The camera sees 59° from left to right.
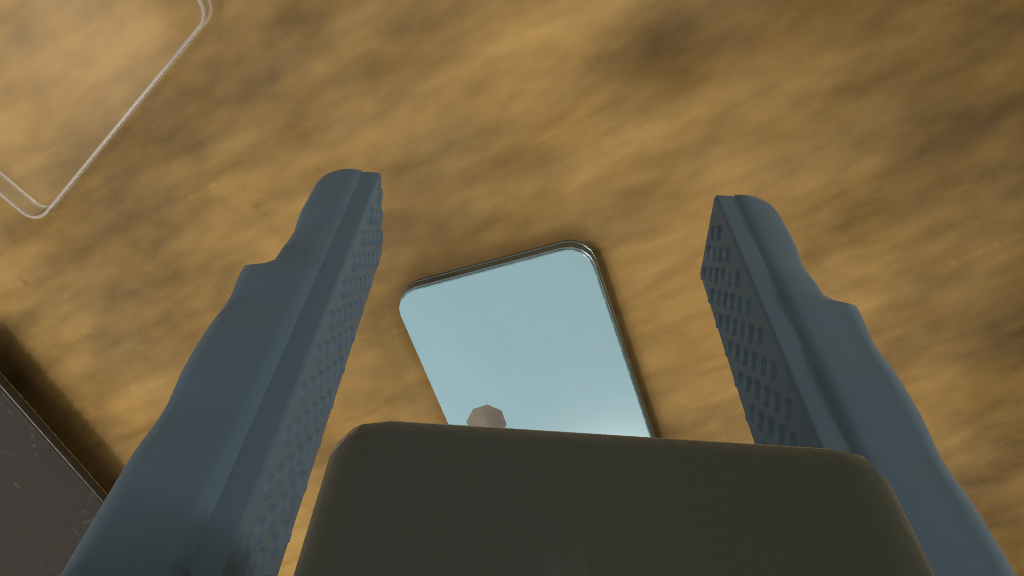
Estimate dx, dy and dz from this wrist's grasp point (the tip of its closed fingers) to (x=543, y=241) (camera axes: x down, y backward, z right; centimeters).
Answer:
(-0.4, -14.1, 0.5)

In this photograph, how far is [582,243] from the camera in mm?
306

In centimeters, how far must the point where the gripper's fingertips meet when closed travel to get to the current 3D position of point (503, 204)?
13.8

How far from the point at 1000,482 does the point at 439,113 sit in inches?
9.53

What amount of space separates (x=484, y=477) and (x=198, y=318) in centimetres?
31.5

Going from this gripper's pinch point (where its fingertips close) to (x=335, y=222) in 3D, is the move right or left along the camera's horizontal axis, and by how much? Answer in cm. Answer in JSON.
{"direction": "left", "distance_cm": 3.4}

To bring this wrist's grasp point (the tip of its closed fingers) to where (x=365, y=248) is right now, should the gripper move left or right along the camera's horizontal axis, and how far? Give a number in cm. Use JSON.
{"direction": "left", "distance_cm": 3.0}

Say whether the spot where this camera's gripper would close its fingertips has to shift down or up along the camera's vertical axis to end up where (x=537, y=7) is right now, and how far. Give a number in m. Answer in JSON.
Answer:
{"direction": "up", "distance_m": 0.073}

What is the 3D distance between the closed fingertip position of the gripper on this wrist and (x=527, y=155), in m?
0.132

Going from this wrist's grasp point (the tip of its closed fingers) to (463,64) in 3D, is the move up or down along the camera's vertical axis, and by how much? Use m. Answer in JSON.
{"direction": "up", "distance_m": 0.059}

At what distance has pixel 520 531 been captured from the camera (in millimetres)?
44

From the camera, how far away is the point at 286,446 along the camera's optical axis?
4.00 inches

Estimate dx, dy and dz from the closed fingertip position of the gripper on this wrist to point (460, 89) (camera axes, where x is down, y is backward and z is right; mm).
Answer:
(-51, -121, -22)

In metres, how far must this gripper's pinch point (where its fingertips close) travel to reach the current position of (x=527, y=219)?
0.139

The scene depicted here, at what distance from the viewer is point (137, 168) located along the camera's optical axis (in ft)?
1.034

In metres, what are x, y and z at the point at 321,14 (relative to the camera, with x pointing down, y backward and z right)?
(-0.086, -0.284, -0.060)

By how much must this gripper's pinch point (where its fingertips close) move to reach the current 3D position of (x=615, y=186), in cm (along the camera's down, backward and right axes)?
(-2.1, -12.9, 2.8)

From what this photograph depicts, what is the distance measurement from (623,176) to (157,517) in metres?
0.229

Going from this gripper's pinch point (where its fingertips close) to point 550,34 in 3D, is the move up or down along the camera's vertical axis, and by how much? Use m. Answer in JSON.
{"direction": "up", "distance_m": 0.066}

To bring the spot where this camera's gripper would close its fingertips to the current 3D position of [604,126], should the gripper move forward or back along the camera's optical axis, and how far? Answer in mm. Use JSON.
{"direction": "forward", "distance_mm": 121}
